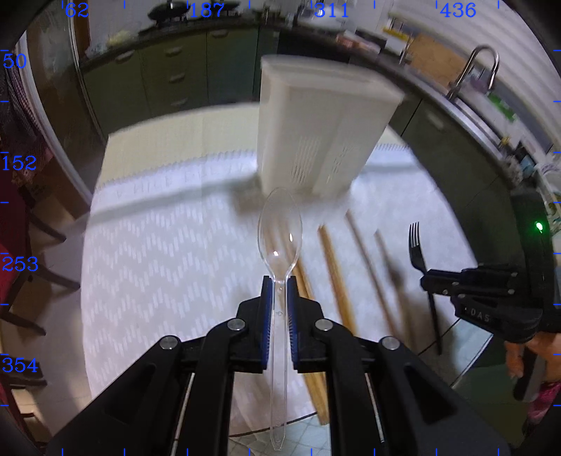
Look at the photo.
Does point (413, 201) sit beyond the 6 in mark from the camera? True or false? true
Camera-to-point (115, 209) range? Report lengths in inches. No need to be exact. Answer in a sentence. The camera is 9 in from point (115, 209).
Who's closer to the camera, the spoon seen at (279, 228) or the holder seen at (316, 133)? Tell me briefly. Going with the spoon.
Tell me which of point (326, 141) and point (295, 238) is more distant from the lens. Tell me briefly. Looks like point (326, 141).
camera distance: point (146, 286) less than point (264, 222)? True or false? false
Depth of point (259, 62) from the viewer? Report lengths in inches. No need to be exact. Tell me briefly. Approximately 51 in.
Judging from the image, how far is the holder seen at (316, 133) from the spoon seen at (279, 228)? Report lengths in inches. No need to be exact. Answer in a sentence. It's about 5 in.
